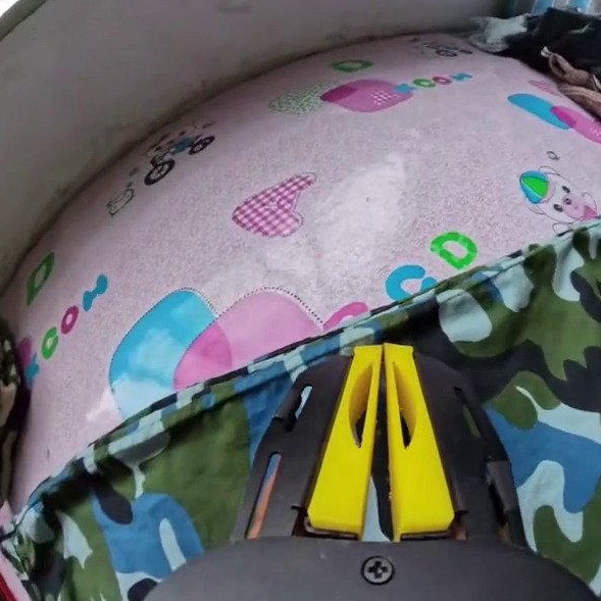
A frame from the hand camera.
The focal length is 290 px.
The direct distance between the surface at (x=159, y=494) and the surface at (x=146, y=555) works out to 6.5 centimeters.
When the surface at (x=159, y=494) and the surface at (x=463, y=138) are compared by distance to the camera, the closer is the surface at (x=159, y=494).
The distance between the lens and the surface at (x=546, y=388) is 16.4 centimeters.
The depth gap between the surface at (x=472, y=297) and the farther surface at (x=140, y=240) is 17.6 centimeters.
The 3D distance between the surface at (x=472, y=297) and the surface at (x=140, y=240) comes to 40.3 centimeters.
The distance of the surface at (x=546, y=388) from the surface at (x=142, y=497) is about 35.7 centimeters.
